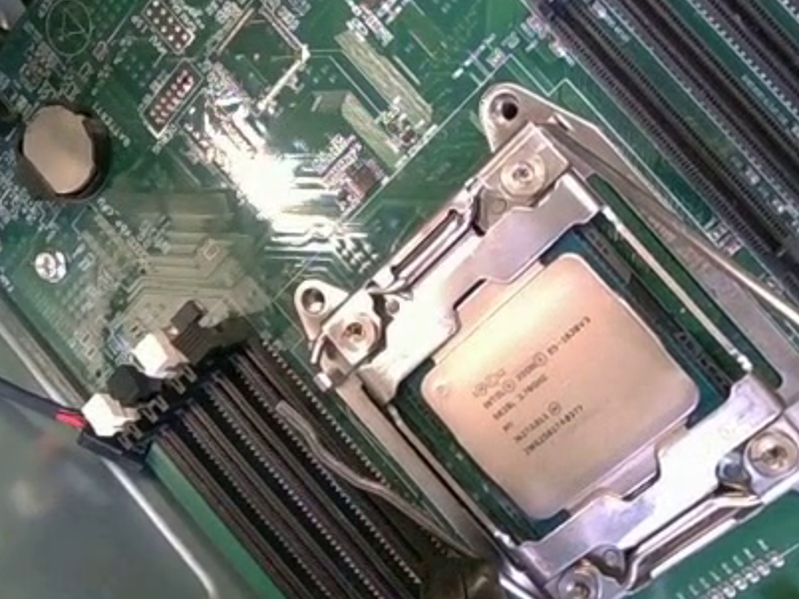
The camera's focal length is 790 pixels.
Tap the cpu at pixel (x=561, y=410) on its left side, camera view. Does the cpu at pixel (x=561, y=410) end up closer or farther, relative to the metal-framed socket at pixel (x=360, y=317)? Farther.
If the image is turned a quarter turn clockwise, does the cpu at pixel (x=561, y=410) end up higher or lower than the metal-framed socket at pixel (x=360, y=317)? Lower.
